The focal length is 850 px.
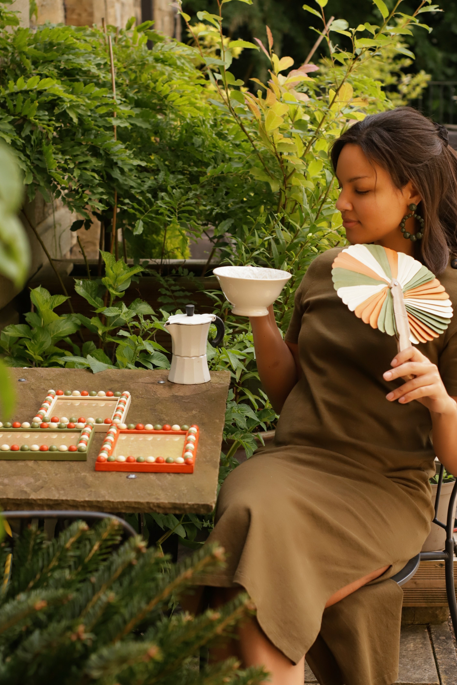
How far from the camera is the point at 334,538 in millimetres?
1779

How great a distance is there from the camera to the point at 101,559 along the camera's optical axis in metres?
1.18

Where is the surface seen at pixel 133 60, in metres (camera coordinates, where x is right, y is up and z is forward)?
(-0.38, 1.12, 3.40)

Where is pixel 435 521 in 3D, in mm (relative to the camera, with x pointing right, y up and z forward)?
(549, -475, 2242)

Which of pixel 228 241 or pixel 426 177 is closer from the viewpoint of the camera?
pixel 426 177

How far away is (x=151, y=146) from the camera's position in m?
3.23

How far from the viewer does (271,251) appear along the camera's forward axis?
2.88 m

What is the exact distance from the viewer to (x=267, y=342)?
2.12 metres

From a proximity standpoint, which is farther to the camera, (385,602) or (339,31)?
(339,31)

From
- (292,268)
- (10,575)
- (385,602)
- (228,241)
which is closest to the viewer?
(10,575)

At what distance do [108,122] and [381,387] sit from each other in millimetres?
1519

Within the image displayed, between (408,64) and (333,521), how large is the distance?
8.77 meters

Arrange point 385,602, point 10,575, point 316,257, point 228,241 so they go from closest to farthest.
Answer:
point 10,575 < point 385,602 < point 316,257 < point 228,241

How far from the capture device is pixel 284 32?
17.3 m

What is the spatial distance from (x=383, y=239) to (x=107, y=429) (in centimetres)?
83

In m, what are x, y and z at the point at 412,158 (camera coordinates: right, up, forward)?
(0.43, 0.43, 2.01)

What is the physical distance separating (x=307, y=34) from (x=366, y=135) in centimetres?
1707

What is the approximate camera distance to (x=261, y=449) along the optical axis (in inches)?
82.8

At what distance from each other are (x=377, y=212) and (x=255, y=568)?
0.89m

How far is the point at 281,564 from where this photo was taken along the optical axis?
168 cm

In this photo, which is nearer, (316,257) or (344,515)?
(344,515)

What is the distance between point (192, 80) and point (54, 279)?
0.97 metres

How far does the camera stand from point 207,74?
307 centimetres
